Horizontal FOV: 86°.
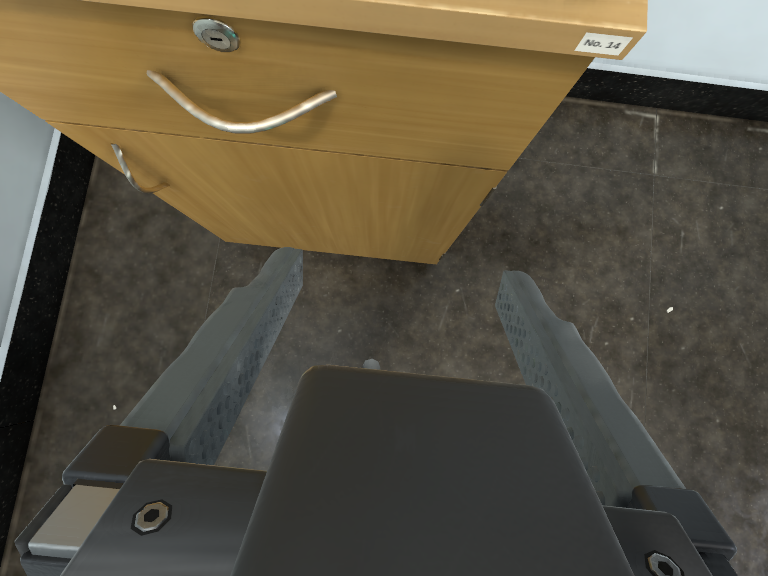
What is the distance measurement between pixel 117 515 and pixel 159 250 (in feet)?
2.96

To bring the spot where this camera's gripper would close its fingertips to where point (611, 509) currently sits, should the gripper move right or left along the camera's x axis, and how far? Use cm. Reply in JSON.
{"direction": "right", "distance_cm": 2.7}

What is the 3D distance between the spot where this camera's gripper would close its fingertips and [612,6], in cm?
14.5

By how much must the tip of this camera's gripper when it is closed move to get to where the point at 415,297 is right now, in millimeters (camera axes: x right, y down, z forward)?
(57, 24, 669)

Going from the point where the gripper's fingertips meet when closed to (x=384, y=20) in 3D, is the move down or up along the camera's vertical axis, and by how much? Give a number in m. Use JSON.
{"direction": "up", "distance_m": 0.113}

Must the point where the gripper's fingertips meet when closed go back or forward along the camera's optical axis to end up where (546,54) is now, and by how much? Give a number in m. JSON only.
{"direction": "forward", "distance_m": 0.044}

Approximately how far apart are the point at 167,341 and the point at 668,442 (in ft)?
3.32

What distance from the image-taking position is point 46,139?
75.4 cm

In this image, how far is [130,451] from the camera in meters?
0.07

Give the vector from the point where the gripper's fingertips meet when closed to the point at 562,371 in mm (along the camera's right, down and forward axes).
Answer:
(40, 26, -61)

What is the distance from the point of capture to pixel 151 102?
30.2 centimetres

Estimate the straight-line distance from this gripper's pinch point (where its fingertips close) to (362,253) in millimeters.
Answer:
583

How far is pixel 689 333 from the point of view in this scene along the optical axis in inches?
32.97

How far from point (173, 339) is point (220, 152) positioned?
56.5cm

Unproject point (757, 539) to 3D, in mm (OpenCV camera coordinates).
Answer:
(718, 483, 787)

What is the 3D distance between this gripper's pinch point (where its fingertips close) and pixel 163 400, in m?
0.10

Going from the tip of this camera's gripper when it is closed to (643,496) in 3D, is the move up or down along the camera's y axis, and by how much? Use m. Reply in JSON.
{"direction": "down", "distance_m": 0.042}

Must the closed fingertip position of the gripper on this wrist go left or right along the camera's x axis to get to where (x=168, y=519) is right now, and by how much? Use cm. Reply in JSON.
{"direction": "left", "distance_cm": 3.5}

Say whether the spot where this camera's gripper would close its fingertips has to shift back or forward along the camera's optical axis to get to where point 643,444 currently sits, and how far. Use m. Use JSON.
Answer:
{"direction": "back", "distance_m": 0.082}

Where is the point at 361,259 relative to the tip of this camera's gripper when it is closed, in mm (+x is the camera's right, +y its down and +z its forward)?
(-53, -55, 677)
